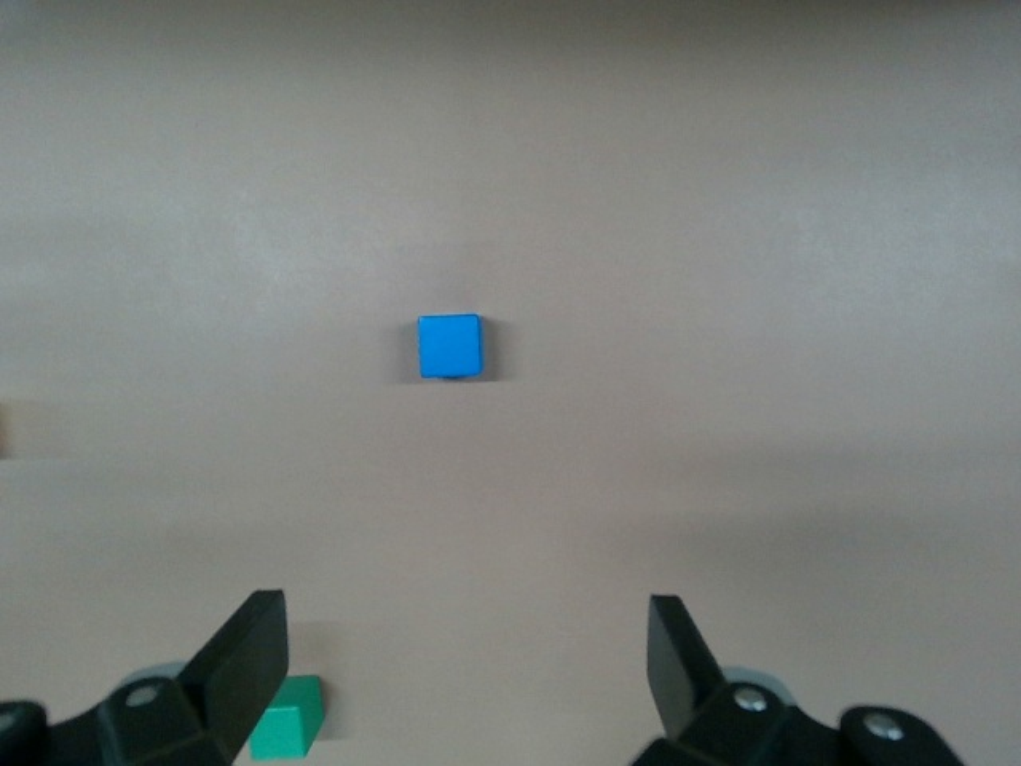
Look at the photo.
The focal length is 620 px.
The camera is 543 millimeters above the table.
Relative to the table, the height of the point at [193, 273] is 0 millimeters.
